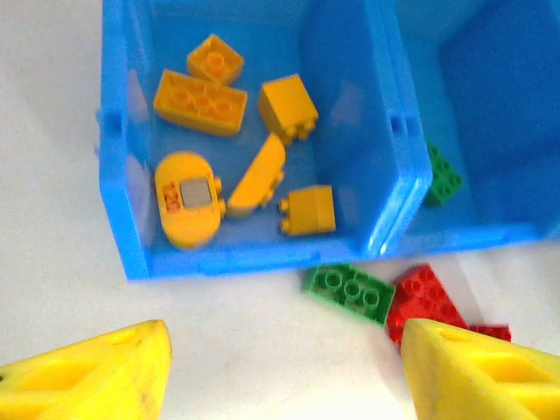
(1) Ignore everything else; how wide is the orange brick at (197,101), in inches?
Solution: 1.5 inches
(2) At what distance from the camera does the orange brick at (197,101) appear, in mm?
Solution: 253 millimetres
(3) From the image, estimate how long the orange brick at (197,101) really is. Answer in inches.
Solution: 2.5 inches
